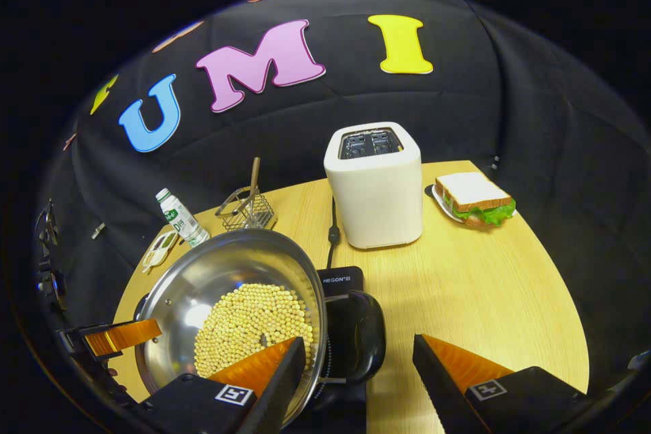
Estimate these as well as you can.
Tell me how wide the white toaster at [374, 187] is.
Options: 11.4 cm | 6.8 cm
11.4 cm
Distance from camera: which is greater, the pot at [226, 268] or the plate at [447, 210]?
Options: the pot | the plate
the plate
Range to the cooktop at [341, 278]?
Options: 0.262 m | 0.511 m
0.262 m
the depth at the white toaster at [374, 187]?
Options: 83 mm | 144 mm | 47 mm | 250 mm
250 mm
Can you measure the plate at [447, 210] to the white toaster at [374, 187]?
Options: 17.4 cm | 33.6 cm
17.4 cm
